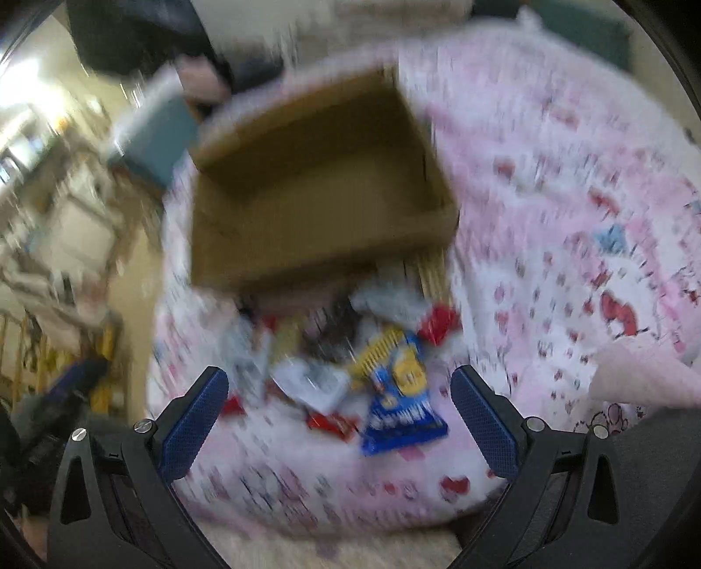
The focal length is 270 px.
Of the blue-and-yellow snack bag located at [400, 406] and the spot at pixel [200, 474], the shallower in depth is the blue-and-yellow snack bag located at [400, 406].
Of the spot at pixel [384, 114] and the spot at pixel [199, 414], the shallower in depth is the spot at pixel [199, 414].
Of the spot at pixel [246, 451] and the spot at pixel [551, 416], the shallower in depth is the spot at pixel [551, 416].
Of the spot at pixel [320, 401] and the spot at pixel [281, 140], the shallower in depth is the spot at pixel [320, 401].
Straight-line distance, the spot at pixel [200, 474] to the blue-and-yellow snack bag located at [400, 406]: 28.2 cm.
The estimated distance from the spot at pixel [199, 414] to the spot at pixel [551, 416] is 26.3 cm.
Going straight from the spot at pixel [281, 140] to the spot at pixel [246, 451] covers 37.7 cm.
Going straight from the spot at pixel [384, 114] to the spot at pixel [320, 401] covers 32.8 cm.
